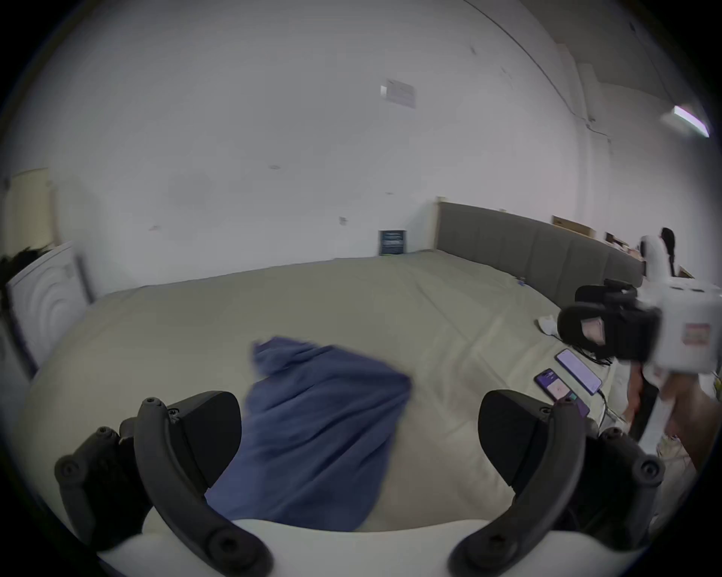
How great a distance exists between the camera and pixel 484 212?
89.3cm

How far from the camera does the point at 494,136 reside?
121.8cm

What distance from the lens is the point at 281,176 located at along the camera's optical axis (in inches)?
34.28

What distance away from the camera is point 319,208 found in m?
1.010

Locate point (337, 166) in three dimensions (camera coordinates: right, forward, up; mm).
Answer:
(-118, 958, 620)

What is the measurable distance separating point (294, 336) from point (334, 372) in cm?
20.0

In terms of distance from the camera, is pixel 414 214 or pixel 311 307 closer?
pixel 311 307

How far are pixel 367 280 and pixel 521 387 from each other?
62.0 centimetres

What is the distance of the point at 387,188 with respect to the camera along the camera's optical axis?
110.9 cm

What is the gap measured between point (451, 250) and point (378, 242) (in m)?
0.426

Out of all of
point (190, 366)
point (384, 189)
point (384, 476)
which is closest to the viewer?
point (384, 476)

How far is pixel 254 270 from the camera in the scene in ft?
3.028

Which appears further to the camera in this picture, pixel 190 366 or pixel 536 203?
pixel 536 203

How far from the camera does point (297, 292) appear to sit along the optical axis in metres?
0.711

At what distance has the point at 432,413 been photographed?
1.016ft

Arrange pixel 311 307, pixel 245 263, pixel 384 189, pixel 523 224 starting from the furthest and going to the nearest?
pixel 384 189
pixel 245 263
pixel 523 224
pixel 311 307

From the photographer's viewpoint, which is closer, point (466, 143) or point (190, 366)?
point (190, 366)

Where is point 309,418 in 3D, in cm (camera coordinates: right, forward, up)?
(-7.8, 27.8, -19.5)

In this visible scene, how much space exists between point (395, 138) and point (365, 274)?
0.814 meters

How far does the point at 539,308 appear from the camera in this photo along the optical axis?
587 millimetres

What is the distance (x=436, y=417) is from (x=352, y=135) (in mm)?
1189

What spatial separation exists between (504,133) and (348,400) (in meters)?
2.184

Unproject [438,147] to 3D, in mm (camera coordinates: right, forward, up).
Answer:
(490, 1112, 906)
